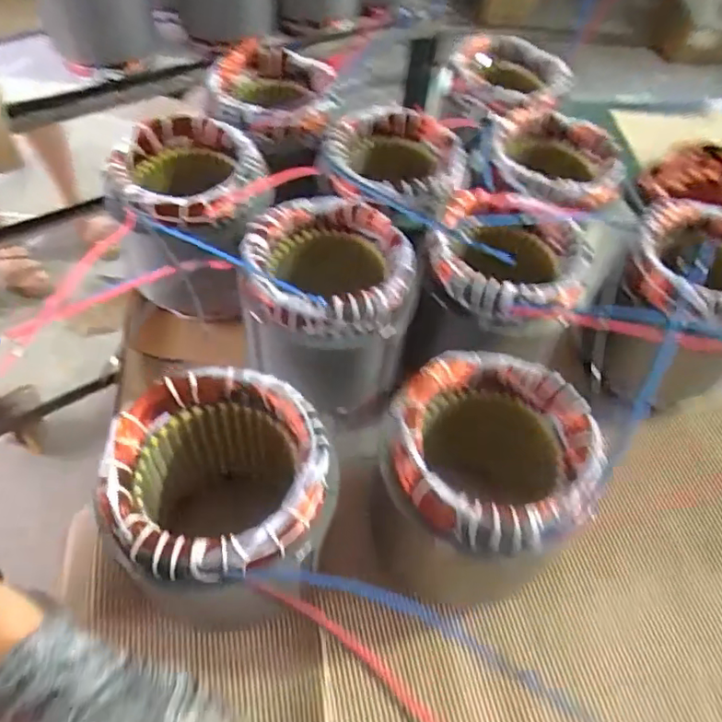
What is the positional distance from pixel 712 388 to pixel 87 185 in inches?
87.85

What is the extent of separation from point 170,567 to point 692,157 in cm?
95.7

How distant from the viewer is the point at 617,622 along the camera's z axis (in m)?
0.453

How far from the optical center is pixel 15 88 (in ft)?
2.654

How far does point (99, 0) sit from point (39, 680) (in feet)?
3.385

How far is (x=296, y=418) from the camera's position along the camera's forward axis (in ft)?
1.222

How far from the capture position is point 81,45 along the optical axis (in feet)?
3.257

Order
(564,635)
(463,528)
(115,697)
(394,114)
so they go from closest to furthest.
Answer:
(115,697)
(463,528)
(564,635)
(394,114)

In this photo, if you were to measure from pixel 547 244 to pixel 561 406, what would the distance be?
19.6 centimetres

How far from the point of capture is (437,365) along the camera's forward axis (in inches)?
15.97

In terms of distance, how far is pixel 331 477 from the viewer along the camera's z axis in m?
0.374

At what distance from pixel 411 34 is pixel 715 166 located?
1.867 feet

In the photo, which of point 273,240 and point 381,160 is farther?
point 381,160

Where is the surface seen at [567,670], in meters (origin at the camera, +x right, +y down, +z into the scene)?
(0.160, 0.240, 0.435)

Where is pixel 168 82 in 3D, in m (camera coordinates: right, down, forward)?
(-0.284, -0.410, 0.828)

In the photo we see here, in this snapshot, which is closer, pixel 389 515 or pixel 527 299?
pixel 527 299

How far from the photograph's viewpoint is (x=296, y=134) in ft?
1.973

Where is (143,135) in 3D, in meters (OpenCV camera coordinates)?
(-0.211, -0.218, 0.545)

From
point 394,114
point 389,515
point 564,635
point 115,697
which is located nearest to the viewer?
point 115,697

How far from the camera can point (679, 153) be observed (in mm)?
910

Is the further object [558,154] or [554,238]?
[558,154]

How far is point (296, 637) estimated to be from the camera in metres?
0.433

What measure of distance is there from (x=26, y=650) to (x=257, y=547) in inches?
4.72
